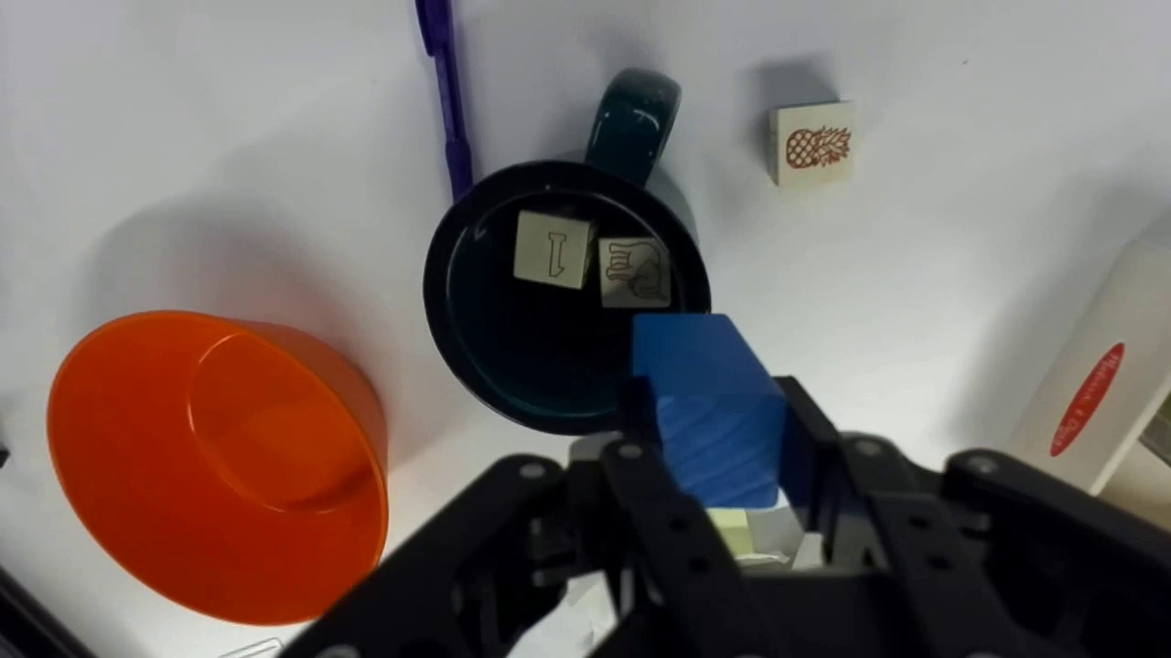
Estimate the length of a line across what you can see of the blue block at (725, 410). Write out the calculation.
Actual size ~ 3.0 cm
Edges: (656, 409), (785, 412)
Size in the image = sqrt((785 - 656)**2 + (412 - 409)**2) = 129 px
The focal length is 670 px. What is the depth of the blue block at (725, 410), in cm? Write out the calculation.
Depth = focal length * actual size / size in the image = 670 * 3.0 / 129 = 15.6 cm
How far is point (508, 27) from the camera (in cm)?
29.5
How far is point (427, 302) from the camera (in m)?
0.254
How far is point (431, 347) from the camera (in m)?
0.360
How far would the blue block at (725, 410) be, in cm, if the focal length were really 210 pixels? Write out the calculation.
Depth = focal length * actual size / size in the image = 210 * 3.0 / 129 = 4.9 cm
